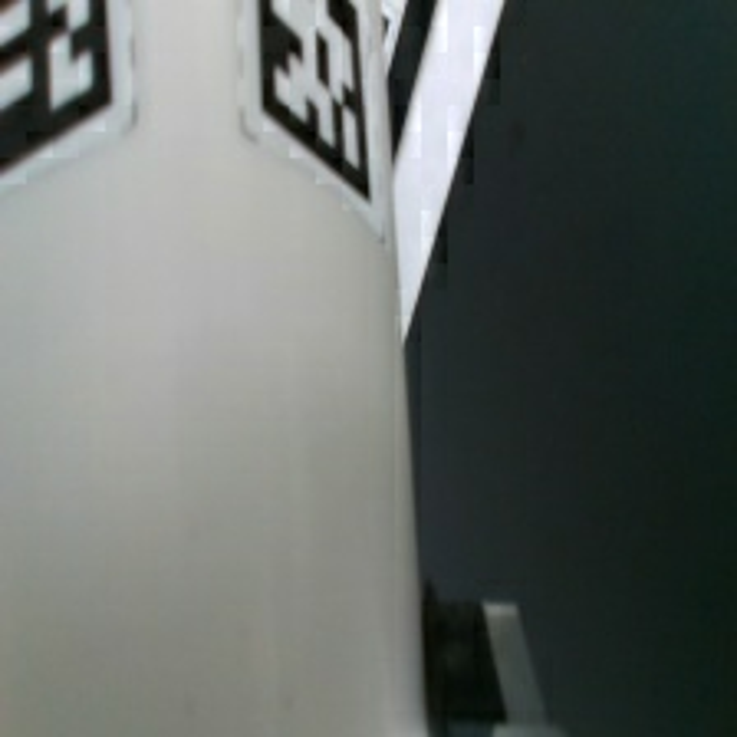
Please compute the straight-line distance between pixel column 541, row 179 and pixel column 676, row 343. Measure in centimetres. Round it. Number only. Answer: 8
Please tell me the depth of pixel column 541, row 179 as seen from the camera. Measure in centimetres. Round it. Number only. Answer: 23
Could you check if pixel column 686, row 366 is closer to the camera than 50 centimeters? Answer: yes
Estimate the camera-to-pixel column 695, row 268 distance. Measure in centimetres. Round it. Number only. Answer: 24
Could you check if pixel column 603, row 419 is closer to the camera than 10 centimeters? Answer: no
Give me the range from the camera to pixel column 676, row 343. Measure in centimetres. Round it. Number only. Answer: 24
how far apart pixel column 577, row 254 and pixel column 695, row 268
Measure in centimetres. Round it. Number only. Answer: 5
